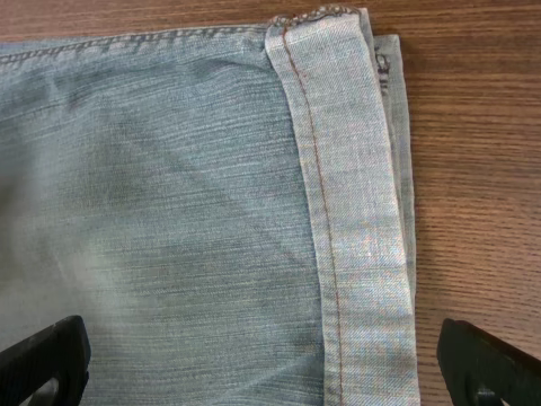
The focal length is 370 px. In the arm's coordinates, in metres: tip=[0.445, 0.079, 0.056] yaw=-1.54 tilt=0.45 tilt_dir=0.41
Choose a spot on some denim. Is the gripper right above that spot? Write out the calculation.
Denim: at (163, 178)
Where the gripper would land: (298, 281)
Error right in the picture ≈ -0.063 m
Error up in the picture ≈ 0.045 m
Picture right, in the arm's axes = (cos(yaw), sin(yaw)) = (cos(-1.54), sin(-1.54)) = (0.031, -1.000)
Picture up, in the arm's axes = (-sin(yaw), cos(yaw)) = (1.000, 0.031)
Move = error right × picture right + error up × picture up = -0.063 × (0.031, -1.000) + 0.045 × (1.000, 0.031) = (0.043, 0.064) m
New position = tip + move = (0.445, 0.079) + (0.043, 0.064) = (0.488, 0.143) m
Length of the move = √(0.043² + 0.064²) = 0.077 m
Lined up (within 0.02 m)? 0.077 ≥ 0.02, so no
